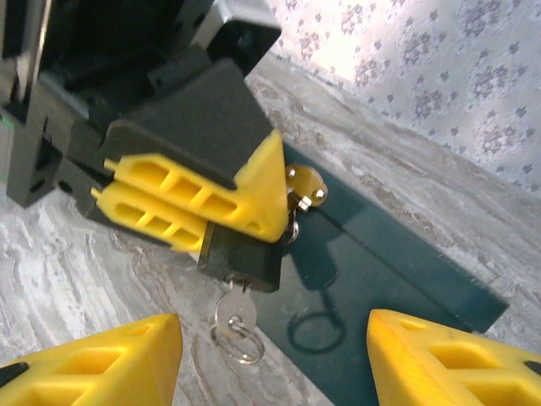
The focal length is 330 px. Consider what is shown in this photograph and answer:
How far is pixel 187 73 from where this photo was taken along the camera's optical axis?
0.112m

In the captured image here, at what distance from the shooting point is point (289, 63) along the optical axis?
0.593m

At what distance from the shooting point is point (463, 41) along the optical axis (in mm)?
443

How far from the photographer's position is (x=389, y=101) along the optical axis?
541 millimetres

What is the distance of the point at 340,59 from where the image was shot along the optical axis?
0.557m

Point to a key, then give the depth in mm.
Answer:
(234, 296), 116 mm

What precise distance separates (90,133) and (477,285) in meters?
0.129

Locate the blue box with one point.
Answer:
[380,262]

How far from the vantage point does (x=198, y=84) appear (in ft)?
0.347

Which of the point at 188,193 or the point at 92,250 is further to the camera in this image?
the point at 92,250

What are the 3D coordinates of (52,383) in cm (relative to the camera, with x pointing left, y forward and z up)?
(3.9, 5.9, -3.3)

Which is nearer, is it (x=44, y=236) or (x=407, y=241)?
(x=407, y=241)

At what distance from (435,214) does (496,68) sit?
0.762ft

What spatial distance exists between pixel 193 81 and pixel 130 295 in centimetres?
16.3

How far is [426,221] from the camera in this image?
1.164 feet

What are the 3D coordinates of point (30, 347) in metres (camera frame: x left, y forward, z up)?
(0.134, 0.180, -0.080)

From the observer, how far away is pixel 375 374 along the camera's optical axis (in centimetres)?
8.8

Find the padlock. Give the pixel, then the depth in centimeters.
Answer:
(241, 254), 11.8 centimeters

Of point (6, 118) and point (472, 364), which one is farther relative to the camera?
point (6, 118)

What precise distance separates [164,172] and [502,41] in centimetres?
49.6
